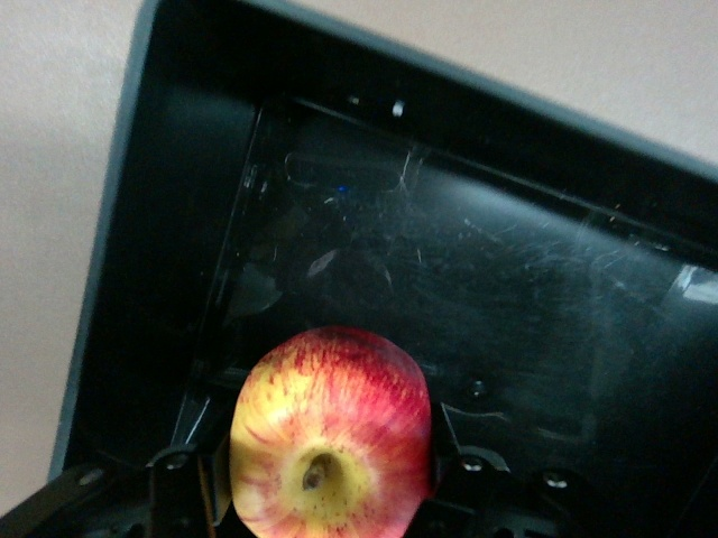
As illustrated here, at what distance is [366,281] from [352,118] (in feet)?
0.26

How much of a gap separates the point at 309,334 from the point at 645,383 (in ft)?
0.65

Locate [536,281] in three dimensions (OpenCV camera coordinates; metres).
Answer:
(0.089, 0.004, 0.221)

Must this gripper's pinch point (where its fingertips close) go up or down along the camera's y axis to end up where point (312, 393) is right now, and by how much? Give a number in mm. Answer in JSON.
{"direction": "up", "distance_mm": 29}

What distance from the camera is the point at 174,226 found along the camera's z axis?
0.504 ft

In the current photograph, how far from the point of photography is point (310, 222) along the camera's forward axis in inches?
8.37

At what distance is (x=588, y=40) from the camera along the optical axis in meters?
0.20

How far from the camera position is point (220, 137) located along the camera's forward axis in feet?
0.55

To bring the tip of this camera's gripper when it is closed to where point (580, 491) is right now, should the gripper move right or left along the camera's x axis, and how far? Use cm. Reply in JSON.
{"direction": "right", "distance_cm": 6.1}

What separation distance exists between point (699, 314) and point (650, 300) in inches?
1.13

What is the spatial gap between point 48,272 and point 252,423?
16.9 cm

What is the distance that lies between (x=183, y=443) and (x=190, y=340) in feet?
0.22

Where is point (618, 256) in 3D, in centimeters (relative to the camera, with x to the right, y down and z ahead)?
(12.9, -0.9, 21.8)

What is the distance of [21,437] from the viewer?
0.24 metres

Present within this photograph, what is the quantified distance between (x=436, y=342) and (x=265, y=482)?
128mm

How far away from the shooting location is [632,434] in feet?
0.80

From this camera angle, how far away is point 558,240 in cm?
21.6

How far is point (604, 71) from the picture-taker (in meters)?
0.20

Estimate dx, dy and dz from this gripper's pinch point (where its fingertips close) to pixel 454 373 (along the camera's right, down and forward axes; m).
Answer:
(0.060, -0.009, 0.068)

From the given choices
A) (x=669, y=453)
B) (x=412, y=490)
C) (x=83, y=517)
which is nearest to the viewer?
(x=83, y=517)

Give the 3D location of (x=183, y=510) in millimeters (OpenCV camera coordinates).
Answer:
(-37, 49, 89)

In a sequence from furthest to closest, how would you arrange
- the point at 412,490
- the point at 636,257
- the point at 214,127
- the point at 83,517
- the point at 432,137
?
the point at 636,257
the point at 432,137
the point at 214,127
the point at 412,490
the point at 83,517

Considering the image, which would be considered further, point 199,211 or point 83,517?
point 199,211

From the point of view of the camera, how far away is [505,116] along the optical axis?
12.1 centimetres

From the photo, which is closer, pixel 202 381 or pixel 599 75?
pixel 599 75

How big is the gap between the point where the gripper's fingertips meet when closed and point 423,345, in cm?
8.0
